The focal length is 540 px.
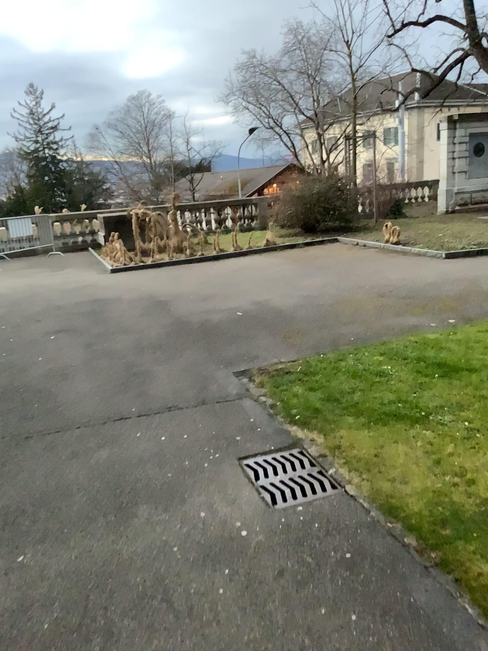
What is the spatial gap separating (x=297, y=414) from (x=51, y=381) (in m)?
2.10

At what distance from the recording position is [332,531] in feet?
7.72

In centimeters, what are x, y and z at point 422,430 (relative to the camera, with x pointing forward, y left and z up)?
(312, -103, -64)

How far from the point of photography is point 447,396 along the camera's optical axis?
3.52m

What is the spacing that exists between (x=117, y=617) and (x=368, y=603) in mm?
914

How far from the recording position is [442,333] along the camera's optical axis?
488cm

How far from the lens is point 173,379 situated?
4359 mm

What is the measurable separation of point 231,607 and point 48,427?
205cm

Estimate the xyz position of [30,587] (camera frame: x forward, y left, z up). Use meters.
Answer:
(2.14, 0.84, -1.07)

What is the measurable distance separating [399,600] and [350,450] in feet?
3.57

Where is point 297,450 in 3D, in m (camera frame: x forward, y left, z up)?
(3.11, -0.31, -0.76)

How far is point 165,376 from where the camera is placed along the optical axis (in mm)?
4422

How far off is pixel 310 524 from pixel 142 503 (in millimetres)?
834

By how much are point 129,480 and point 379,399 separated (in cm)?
170

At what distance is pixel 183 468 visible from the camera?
2.99m

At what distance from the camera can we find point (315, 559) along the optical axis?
7.19 ft

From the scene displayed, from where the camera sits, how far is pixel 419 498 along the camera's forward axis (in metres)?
2.50

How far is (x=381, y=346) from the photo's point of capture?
4.67 meters
